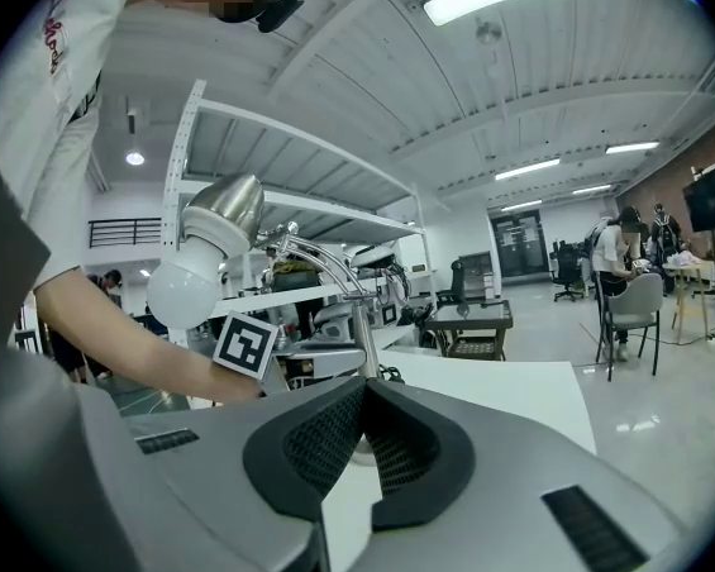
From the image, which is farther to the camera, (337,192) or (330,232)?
(337,192)

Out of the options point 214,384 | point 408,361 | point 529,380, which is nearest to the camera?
point 214,384

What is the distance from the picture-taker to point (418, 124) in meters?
1.908

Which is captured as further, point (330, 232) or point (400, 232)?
point (400, 232)

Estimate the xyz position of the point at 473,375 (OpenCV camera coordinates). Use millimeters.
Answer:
(291, 229, 411)

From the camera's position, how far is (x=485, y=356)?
123.9 cm

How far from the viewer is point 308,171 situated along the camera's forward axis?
1206 mm

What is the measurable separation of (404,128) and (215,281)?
9.299 feet

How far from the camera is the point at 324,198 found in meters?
1.671

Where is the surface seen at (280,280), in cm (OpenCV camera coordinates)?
(-46.3, -3.2, 110.5)

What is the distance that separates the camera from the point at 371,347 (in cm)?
27.3

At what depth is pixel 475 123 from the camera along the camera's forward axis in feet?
5.388

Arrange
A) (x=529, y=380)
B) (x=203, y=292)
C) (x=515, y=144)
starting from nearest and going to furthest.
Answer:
1. (x=203, y=292)
2. (x=529, y=380)
3. (x=515, y=144)

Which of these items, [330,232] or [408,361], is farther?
[330,232]

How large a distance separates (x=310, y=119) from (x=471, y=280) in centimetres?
481.8

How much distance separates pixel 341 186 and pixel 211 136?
40.63 inches

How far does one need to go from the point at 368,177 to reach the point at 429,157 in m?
2.068

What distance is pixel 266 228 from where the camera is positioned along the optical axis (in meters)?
1.095

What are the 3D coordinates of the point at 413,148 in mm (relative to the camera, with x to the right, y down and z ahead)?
(770, -1939, 2262)

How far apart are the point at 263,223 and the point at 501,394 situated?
4.064 feet

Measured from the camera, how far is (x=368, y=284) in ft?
3.611

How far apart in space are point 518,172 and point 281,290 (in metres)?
3.847

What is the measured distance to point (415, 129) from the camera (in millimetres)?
2005
